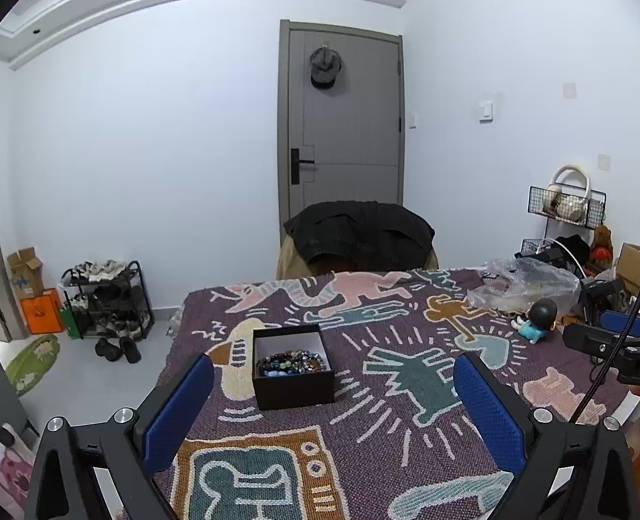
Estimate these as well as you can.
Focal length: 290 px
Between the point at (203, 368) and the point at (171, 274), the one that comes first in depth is the point at (203, 368).
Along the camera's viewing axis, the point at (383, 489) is twenty-two centimetres out.
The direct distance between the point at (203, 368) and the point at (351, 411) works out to thirty centimetres.
